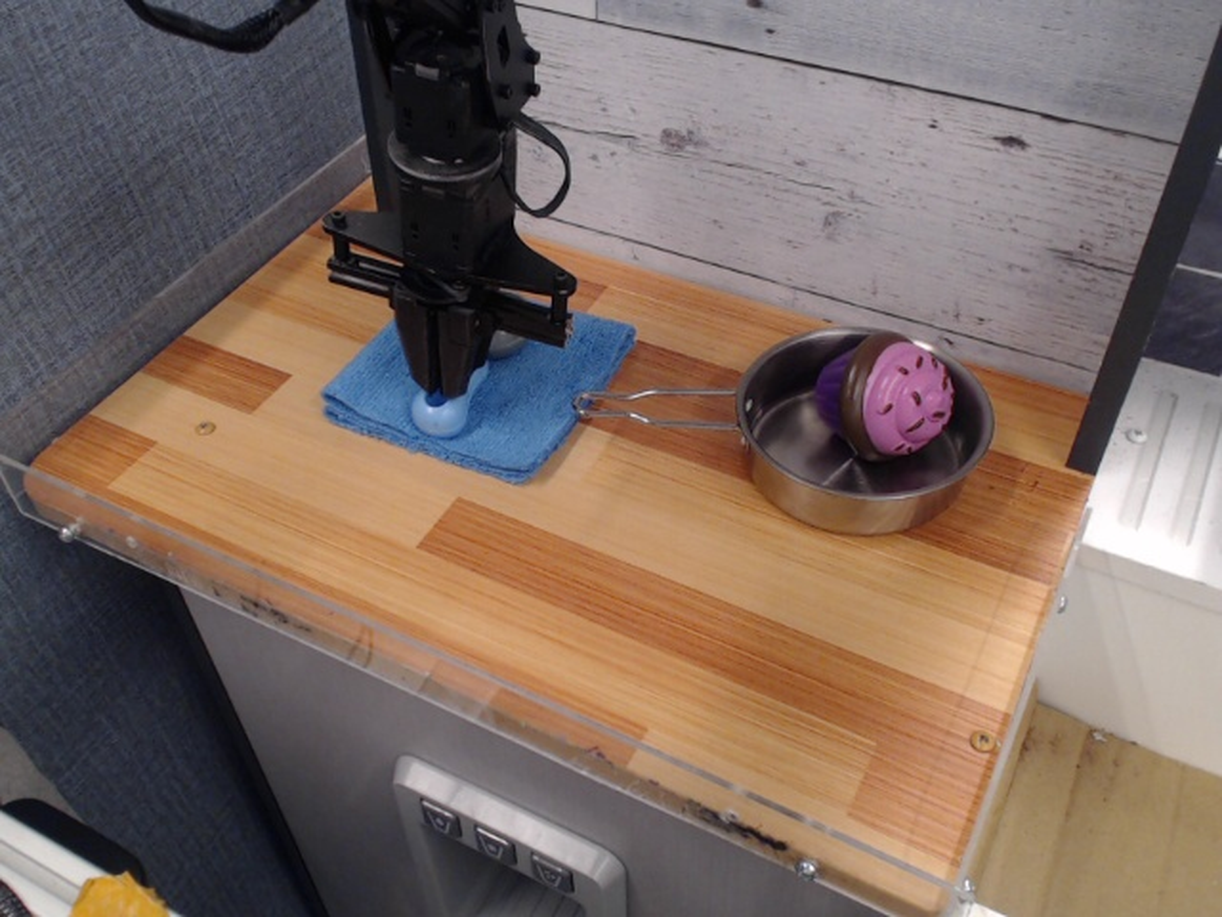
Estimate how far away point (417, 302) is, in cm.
45.1
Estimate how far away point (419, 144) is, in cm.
40.3
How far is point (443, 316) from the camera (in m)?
0.48
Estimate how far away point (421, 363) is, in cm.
47.6
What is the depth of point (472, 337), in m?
0.45
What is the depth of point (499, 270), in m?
0.44
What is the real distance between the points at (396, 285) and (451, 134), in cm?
7.7
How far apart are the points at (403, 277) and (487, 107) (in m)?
0.09
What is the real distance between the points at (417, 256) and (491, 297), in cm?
3.2
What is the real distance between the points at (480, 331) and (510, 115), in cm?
8.6
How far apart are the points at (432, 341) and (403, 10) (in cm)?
16.3
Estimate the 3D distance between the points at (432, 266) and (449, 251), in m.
0.01
